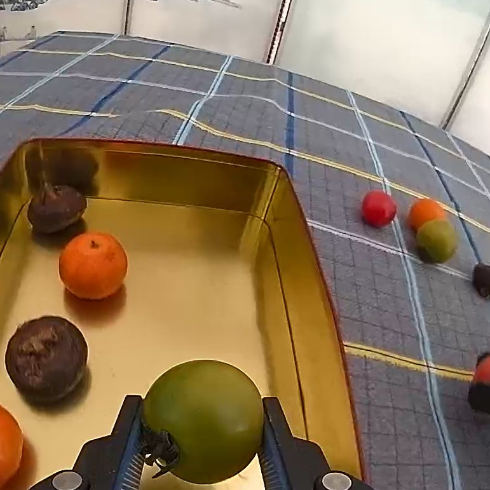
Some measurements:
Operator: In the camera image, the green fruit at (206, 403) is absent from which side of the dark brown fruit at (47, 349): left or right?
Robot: Left.
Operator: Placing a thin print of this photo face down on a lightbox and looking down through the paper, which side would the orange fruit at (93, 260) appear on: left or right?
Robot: Right.
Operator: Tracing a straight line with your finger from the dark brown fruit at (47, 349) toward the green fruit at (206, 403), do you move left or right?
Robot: Right.
